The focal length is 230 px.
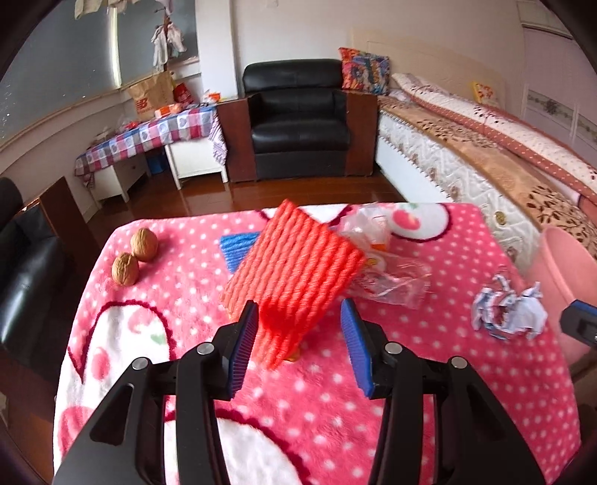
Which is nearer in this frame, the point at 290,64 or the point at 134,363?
the point at 134,363

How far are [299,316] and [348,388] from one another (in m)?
0.068

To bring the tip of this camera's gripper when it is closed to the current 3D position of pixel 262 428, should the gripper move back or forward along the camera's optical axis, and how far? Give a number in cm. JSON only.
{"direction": "back", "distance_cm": 1.9}

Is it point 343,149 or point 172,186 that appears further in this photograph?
point 172,186

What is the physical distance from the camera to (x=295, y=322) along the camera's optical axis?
125mm

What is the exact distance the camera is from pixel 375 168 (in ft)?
4.608

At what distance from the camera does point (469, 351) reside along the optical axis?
135 millimetres

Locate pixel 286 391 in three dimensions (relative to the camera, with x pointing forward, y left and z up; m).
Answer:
(0.132, 0.009, -0.098)

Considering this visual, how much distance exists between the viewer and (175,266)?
0.218 metres

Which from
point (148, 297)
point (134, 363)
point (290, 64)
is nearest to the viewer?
point (134, 363)

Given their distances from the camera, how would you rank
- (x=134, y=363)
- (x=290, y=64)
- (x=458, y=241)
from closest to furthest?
(x=134, y=363) < (x=458, y=241) < (x=290, y=64)

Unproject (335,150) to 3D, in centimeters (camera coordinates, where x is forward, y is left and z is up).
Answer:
(126.2, -21.0, 55.9)

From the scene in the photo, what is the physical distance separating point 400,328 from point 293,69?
1.808 meters

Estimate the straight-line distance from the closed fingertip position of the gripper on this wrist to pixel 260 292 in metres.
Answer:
0.025

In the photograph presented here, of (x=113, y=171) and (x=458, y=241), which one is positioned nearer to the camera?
(x=458, y=241)

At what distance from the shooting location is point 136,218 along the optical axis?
124.8 cm

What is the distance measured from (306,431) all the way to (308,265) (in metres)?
0.108

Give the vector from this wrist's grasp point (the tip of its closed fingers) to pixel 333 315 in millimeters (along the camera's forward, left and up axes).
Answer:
(46, -27, -20)

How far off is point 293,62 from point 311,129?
0.744 metres

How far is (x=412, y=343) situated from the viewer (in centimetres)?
15.2

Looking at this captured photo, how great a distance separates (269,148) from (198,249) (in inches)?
44.76

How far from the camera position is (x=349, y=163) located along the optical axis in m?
1.327

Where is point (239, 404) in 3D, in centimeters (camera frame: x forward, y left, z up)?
(12.4, 4.0, -10.7)

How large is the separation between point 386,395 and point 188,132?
4.888 ft

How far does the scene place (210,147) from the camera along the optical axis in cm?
125.2

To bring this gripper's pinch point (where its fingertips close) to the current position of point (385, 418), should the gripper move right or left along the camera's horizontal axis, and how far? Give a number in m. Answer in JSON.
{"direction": "right", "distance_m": 0.025}

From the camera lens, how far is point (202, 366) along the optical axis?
65 mm
